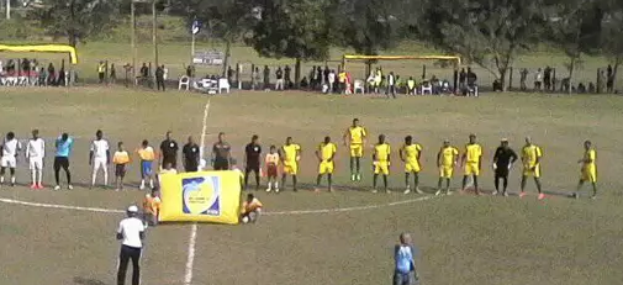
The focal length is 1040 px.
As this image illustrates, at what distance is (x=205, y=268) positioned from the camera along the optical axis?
625 inches

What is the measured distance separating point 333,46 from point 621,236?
3637 centimetres

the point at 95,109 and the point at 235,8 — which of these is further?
the point at 235,8

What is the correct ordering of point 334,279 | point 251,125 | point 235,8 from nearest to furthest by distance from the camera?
point 334,279 < point 251,125 < point 235,8

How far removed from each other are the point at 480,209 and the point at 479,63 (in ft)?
111

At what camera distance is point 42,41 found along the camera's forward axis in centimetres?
7847

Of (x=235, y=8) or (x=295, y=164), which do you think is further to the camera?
(x=235, y=8)

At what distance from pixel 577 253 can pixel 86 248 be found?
26.8 feet

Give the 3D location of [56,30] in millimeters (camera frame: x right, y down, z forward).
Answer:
(-14788, -6504, 59260)

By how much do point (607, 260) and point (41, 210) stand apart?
34.5 feet

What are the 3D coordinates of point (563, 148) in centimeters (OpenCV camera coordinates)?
(767, 19, 3206)

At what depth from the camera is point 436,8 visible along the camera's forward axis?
54.8 meters

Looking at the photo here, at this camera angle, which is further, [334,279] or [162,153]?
[162,153]

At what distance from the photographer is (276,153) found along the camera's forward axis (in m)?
23.3

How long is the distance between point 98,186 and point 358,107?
22047 mm

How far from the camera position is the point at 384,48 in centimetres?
5617

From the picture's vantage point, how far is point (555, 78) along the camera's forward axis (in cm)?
5913

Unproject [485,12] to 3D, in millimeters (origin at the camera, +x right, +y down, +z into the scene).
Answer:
(9083, -6780, 54632)

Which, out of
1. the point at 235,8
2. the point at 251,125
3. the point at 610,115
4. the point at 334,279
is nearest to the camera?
the point at 334,279

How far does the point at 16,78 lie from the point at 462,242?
3786 centimetres

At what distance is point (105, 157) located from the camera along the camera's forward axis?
23.0m

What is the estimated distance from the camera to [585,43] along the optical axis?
5473 centimetres

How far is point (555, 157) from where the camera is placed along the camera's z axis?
30.0 metres
